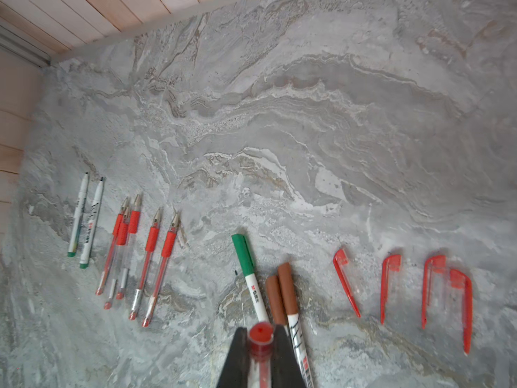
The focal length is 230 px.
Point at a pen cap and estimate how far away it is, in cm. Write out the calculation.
Position in the image: (237, 239)
Endpoints: (237, 234), (249, 274)
Size in the image = √((249 − 237)² + (274 − 234)²) = 42 px
True size ≈ 4.0 cm
Depth = focal length × true size / size in the image = 230 × 4.0 / 42 = 21.9 cm
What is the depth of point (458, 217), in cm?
17.3
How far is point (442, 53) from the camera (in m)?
0.192
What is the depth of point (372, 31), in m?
0.220
